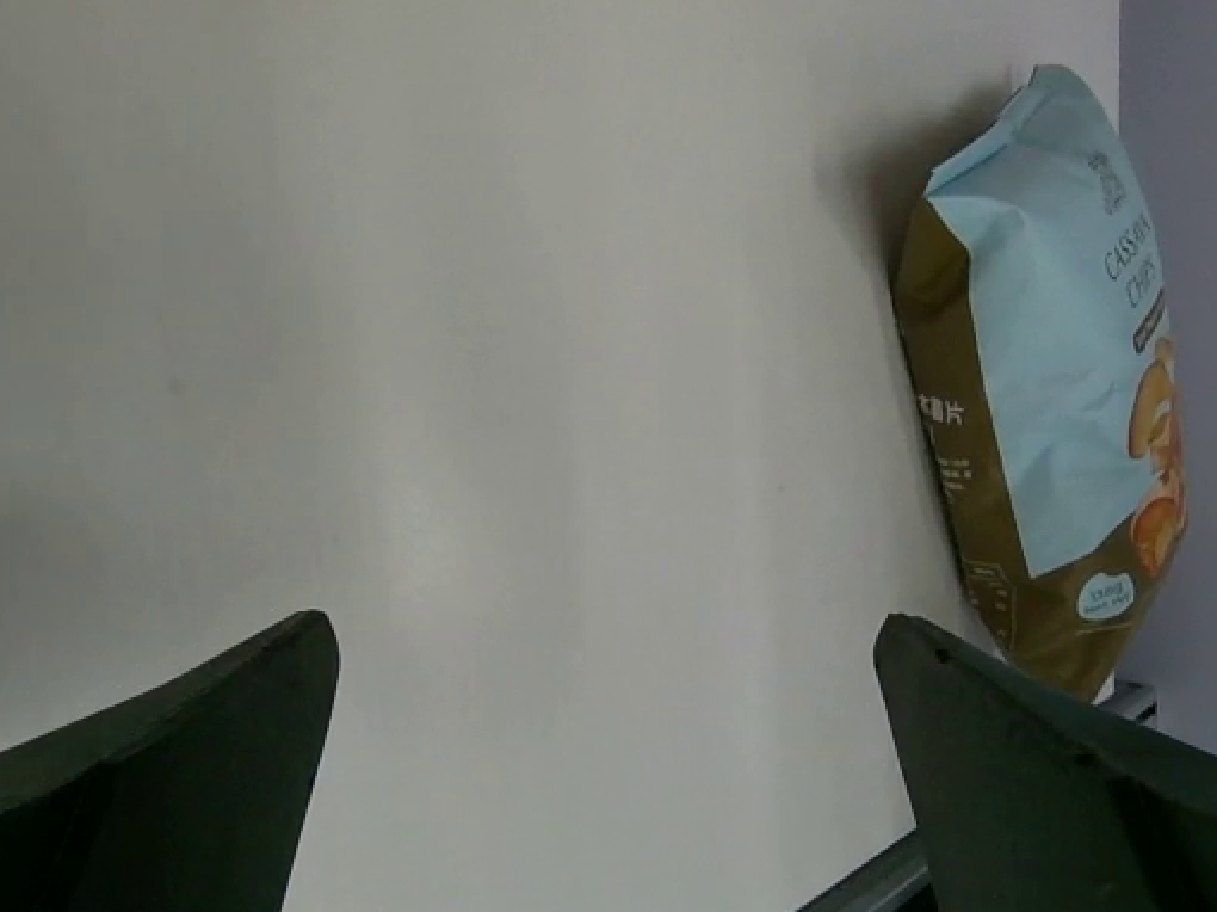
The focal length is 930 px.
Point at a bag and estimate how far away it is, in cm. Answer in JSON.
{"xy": [1032, 302], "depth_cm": 35.1}
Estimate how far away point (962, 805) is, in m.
0.117
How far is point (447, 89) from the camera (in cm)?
24.0
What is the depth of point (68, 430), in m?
0.184
